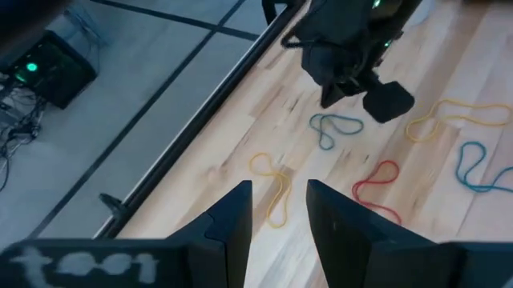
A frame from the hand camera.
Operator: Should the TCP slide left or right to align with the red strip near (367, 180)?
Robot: right
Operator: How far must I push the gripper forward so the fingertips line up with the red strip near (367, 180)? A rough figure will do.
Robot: 25 cm
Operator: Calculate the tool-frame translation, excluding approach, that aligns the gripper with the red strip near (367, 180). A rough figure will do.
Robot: 15 cm to the right; 12 cm down
